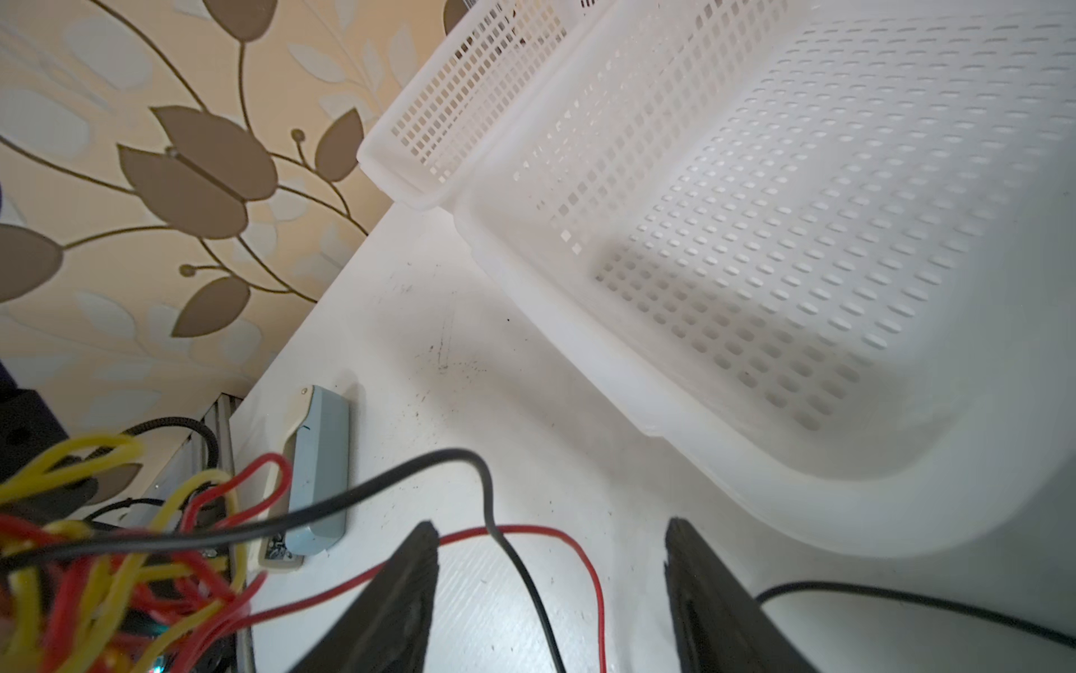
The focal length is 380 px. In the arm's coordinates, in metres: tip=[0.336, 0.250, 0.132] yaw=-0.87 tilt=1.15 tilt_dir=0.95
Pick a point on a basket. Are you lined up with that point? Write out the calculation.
Basket: pixel (768, 208)
Spot straight below the gripper: (669, 574)
Offset right in the image: about 0.100 m
Offset up in the image: about 0.182 m
Image right, in the arm's axes = (cos(yaw), sin(yaw)) = (cos(-0.87), sin(-0.87)) = (0.645, -0.764)
Image up, in the arm's axes = (-sin(yaw), cos(yaw)) = (0.764, 0.645)
Move = offset right * image right + offset up * image up = 0.100 * (0.645, -0.764) + 0.182 * (0.764, 0.645) = (0.204, 0.041) m
Target = tip + move = (0.336, 0.250) + (0.204, 0.041) = (0.540, 0.291) m
Length of the move = sqrt(0.204^2 + 0.041^2) = 0.208 m
Lined up (within 0.02 m)? 0.208 >= 0.02, so no
